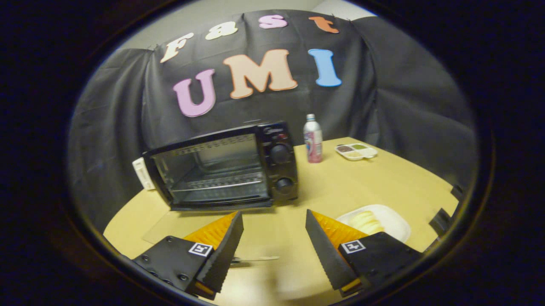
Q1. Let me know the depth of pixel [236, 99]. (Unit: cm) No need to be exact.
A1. Around 66cm.

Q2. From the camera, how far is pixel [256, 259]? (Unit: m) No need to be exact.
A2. 0.18m.

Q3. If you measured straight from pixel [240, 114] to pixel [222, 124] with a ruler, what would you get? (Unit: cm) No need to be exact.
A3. 13cm or so.

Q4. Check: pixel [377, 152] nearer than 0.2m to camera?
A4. No

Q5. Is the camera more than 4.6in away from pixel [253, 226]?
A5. Yes

